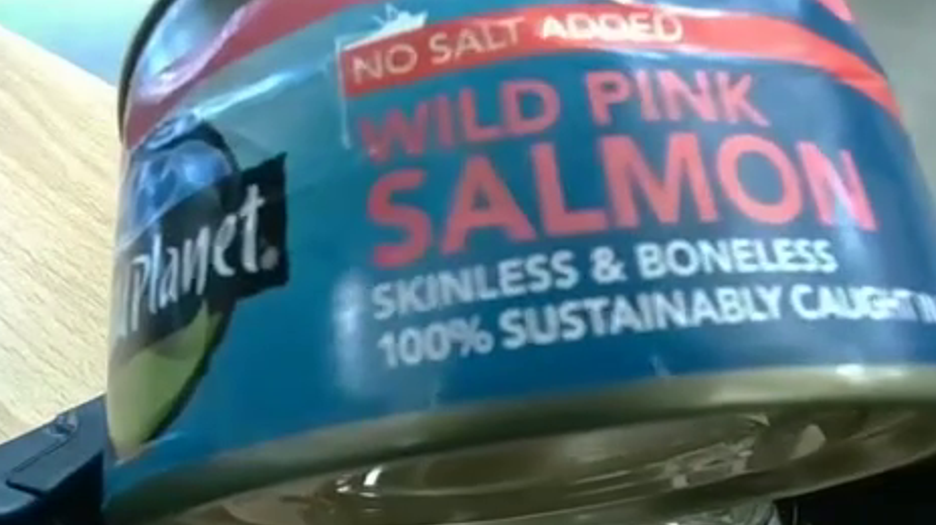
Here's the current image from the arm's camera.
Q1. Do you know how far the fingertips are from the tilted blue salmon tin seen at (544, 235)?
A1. roughly 6.2cm

